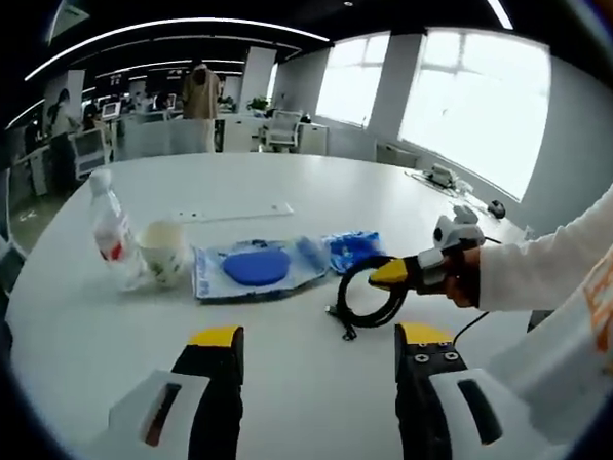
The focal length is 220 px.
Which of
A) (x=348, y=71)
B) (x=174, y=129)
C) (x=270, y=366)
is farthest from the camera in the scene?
(x=348, y=71)

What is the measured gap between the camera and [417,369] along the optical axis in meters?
0.064

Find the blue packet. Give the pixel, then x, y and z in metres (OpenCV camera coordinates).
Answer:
(351, 246), at (0.087, 0.033, 0.412)

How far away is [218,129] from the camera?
2670 mm

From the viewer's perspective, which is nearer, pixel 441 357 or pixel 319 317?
pixel 441 357

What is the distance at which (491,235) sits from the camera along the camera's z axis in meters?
0.703

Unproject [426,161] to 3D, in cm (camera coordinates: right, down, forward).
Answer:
(137.7, -79.8, 215.0)

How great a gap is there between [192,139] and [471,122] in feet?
8.096

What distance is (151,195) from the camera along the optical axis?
1.568ft

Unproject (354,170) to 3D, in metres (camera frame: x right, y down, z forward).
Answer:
(0.227, -0.282, 0.992)

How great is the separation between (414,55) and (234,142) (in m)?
2.804

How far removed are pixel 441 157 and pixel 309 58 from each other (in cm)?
429.9

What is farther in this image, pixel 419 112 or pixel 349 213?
pixel 419 112

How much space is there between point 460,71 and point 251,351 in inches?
114.53

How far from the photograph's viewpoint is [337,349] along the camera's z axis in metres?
0.241

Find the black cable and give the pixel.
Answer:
[362, 296]

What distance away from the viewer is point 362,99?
296.3 centimetres

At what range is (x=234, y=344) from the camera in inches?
3.31

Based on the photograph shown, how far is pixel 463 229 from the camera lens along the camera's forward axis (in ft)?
0.800
